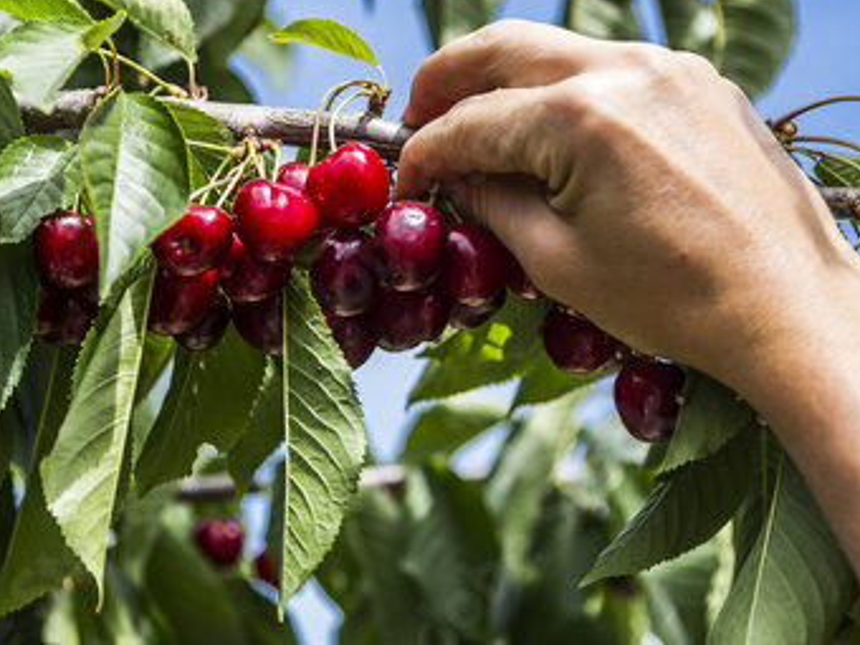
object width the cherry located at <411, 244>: 24 millimeters.
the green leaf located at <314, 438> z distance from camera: 542 millimeters.
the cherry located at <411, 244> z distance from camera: 553 millimeters.
